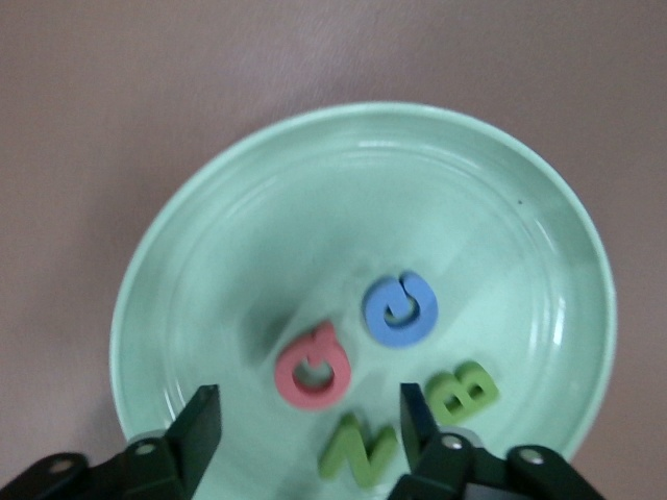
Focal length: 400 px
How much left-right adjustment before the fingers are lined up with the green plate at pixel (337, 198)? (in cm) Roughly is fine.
right: 1 cm
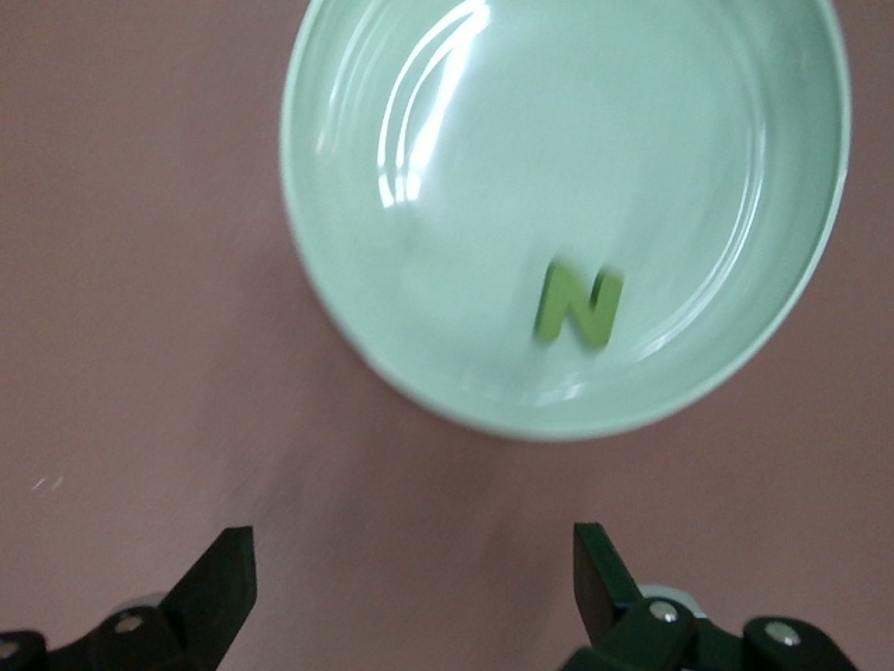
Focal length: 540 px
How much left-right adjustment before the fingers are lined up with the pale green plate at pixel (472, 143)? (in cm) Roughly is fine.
right: 2 cm
